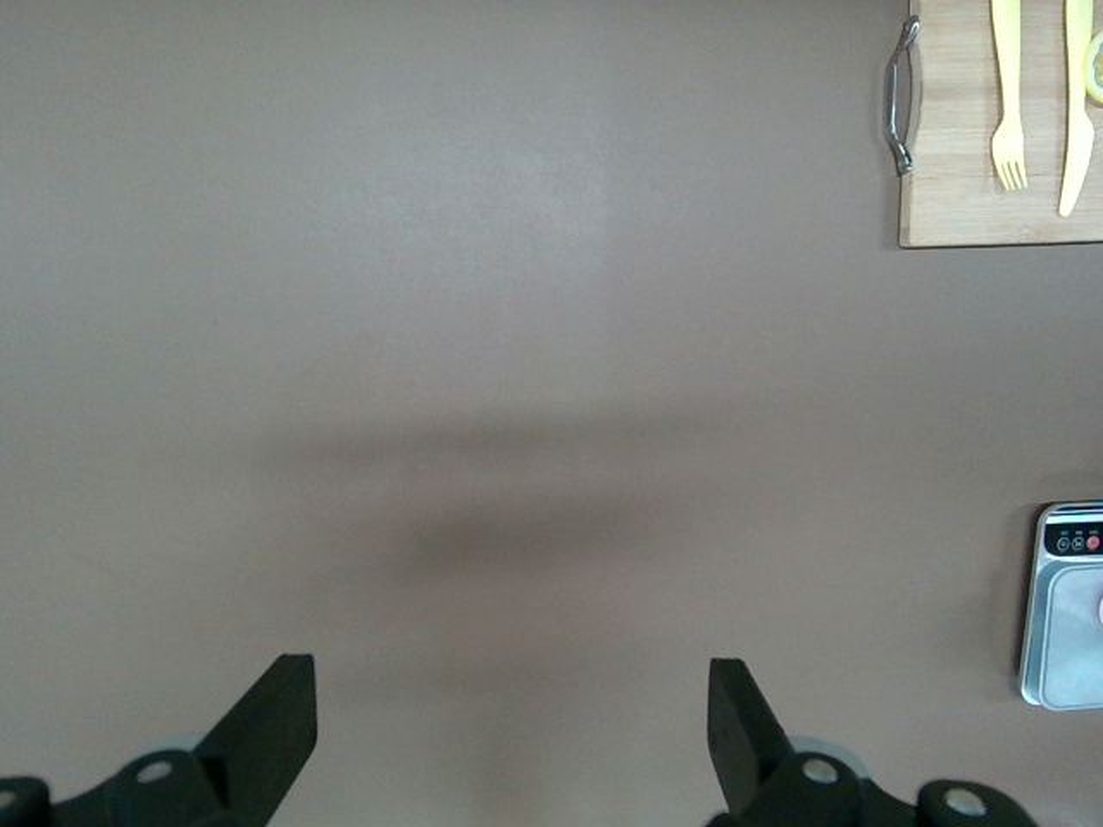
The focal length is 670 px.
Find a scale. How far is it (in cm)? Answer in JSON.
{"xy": [1062, 638], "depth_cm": 61.3}
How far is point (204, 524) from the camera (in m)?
0.56
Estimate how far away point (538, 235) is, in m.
0.54
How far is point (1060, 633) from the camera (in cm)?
61.2
